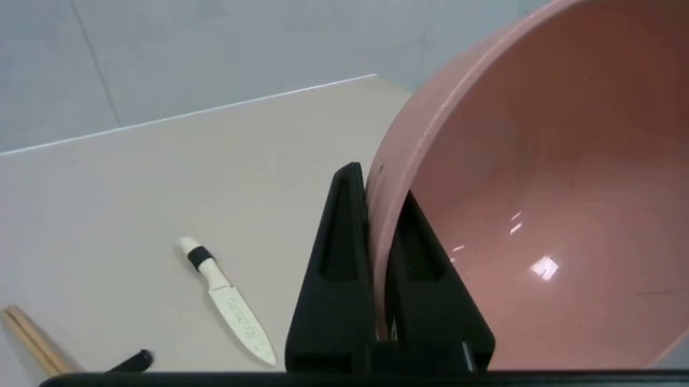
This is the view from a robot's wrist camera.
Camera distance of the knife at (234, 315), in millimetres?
375 millimetres.
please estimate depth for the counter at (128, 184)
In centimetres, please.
58.2 centimetres.
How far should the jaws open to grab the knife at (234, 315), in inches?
1.1 inches.
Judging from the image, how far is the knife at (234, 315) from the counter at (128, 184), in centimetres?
34.9 centimetres.
